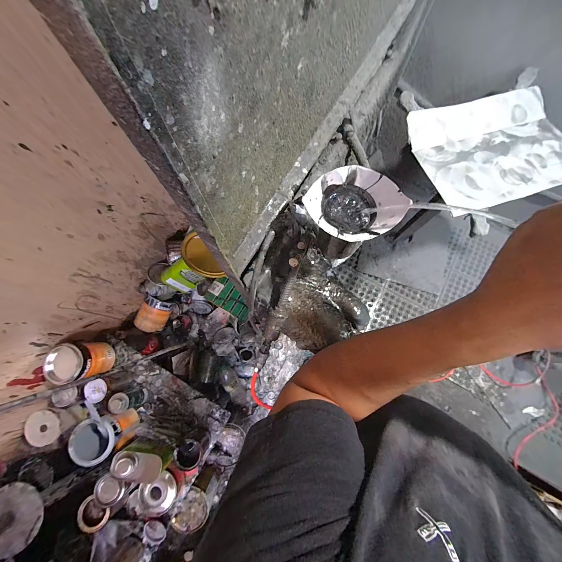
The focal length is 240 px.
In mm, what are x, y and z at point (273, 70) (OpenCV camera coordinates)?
(-7, -202, 236)

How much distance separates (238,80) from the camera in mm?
197

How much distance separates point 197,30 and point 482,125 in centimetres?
108.6

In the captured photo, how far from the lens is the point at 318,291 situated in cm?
53.6

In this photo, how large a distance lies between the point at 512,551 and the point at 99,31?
38.3 cm

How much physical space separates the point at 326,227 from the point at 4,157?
0.56 m

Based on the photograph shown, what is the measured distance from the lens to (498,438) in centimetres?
122.6

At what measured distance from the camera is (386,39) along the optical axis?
0.52 metres

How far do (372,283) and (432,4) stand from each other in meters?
1.14

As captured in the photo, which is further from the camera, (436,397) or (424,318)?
(436,397)

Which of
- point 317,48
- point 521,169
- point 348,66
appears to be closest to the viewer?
point 317,48

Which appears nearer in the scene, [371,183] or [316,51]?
[316,51]

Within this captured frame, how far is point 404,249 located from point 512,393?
914 mm

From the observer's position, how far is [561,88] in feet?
2.99

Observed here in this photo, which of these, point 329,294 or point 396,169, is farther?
point 396,169

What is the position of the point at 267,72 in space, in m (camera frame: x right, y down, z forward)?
(-0.012, -0.194, 0.227)

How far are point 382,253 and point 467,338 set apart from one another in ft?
4.54

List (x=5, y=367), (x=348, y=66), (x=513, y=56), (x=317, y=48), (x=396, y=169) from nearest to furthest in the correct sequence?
(x=317, y=48)
(x=348, y=66)
(x=5, y=367)
(x=513, y=56)
(x=396, y=169)

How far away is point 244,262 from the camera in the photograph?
374mm

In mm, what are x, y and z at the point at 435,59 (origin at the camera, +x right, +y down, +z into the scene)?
(624, -893, 989)

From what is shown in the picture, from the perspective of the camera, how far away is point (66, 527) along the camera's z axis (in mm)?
621

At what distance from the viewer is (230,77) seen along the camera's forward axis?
0.18 meters

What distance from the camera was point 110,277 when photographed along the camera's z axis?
0.76m
